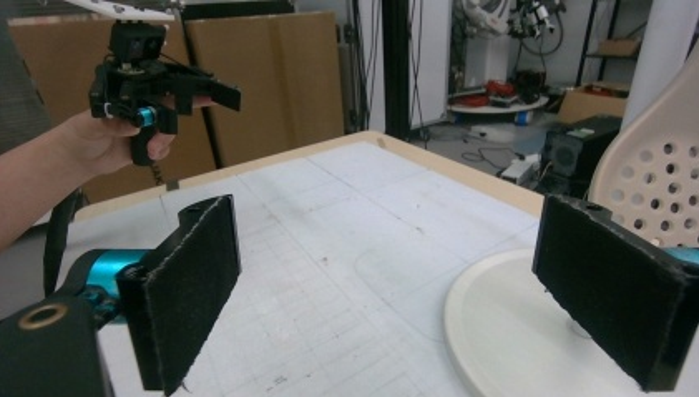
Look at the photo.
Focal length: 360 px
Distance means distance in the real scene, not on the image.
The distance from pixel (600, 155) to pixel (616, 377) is 61.3 inches.
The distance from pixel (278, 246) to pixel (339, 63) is 78.3 inches.
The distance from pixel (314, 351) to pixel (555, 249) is 9.3 inches.
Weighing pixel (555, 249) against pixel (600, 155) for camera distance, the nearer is pixel (555, 249).
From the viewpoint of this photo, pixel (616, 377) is 9.1 inches away.
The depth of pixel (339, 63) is 86.8 inches.
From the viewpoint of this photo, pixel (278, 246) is 16.6 inches away.
